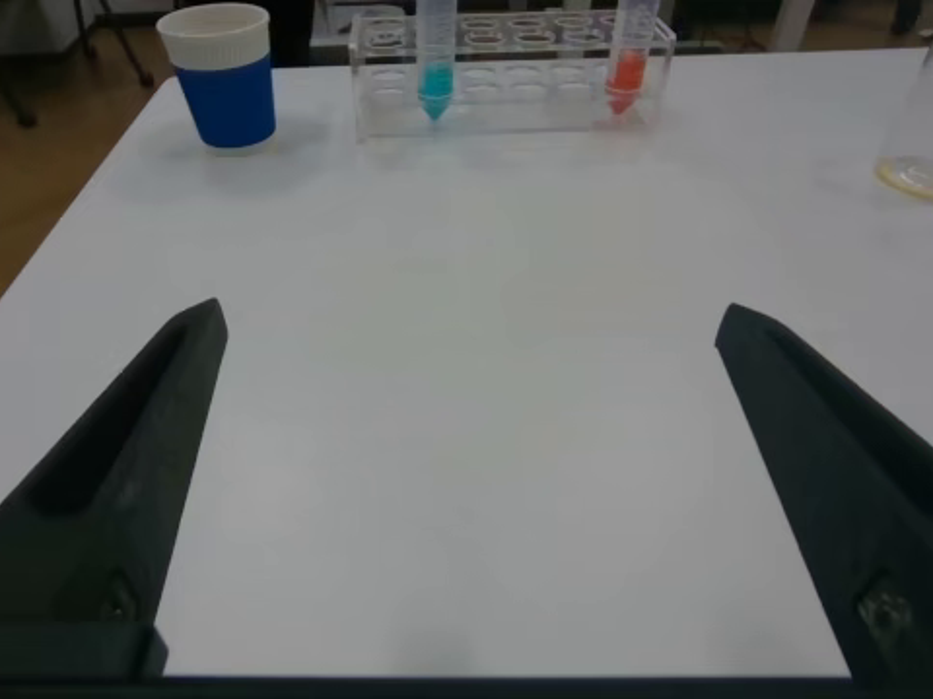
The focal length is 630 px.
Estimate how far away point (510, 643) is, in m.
0.218
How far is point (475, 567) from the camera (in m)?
0.239
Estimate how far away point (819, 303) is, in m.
0.344
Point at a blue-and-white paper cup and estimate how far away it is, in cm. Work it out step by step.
Location: (214, 35)
Edge pixels: (178, 79), (271, 74)
Size in pixels = sqrt((271 - 178)^2 + (79 - 74)^2) = 93 px
True size: about 6.5 cm
Distance = focal length * true size / size in pixels = 630 * 6.5 / 93 = 44.0 cm
